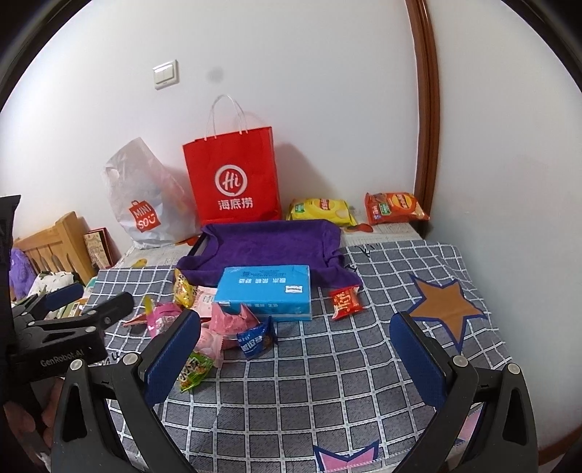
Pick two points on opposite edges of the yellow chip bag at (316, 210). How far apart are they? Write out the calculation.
Real span: about 17.3 cm
Opposite edges: (289, 208), (350, 213)
Span in the image = sqrt((350 - 289)^2 + (213 - 208)^2) = 61 px
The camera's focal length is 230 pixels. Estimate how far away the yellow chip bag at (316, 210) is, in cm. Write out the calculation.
Depth = focal length * real span / span in the image = 230 * 17.3 / 61 = 65.2 cm
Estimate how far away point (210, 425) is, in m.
0.210
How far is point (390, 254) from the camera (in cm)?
48.5
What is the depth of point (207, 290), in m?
0.389
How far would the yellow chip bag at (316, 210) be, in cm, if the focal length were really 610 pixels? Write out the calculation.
Depth = focal length * real span / span in the image = 610 * 17.3 / 61 = 173.0 cm
